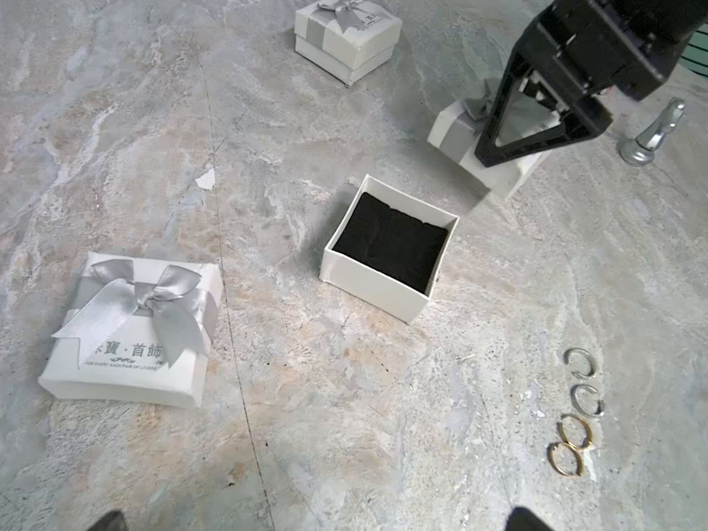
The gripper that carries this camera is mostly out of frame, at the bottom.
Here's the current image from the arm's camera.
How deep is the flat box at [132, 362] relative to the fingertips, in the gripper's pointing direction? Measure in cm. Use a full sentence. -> Along the gripper's pointing direction, the flat box at [132, 362] lies ahead of the fingertips by 9.7 centimeters.
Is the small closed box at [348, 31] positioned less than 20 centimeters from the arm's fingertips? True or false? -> false
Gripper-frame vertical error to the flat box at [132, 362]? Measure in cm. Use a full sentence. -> The TCP, moving up or down in the gripper's frame to center on the flat box at [132, 362], needs to go 2.4 centimeters down.
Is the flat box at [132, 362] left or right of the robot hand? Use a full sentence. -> In this image, the flat box at [132, 362] sits on the gripper's left.
